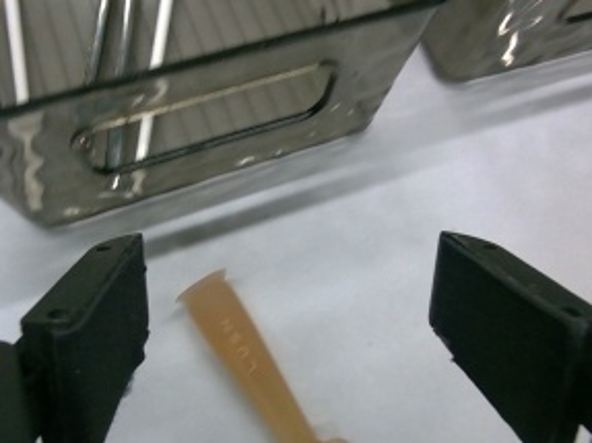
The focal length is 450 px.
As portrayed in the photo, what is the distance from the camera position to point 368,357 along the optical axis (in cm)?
17.1

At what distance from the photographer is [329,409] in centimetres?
16.3

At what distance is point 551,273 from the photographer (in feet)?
0.633

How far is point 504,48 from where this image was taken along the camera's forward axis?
199 mm

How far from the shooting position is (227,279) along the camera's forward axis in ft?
0.569

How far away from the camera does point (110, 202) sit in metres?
0.165

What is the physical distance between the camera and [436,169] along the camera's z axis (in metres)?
0.202

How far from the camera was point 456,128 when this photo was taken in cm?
21.1

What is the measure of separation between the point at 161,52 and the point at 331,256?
120 millimetres

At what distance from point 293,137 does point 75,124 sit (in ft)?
0.275

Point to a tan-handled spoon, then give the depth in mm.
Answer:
(252, 359), 156 mm

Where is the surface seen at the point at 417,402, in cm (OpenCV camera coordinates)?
(4.5, 6.7, 16.8)

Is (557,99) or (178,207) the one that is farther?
(557,99)

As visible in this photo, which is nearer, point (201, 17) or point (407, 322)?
point (407, 322)

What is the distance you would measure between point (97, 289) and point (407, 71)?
0.188m

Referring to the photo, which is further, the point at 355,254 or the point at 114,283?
the point at 355,254

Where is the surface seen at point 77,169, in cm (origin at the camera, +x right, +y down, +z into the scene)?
(-6.9, -1.6, 13.5)

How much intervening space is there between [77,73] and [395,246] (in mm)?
158
